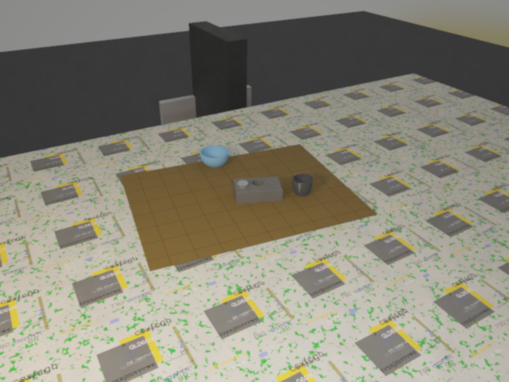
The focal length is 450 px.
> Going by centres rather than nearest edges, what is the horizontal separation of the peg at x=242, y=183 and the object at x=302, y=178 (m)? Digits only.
0.149
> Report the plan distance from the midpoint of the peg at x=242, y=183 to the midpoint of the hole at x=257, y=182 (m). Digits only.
0.040
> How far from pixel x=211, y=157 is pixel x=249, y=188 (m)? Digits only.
0.175
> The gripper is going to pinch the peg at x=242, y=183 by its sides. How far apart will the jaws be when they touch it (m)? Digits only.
0.027
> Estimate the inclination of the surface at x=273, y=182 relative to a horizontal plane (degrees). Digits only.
0
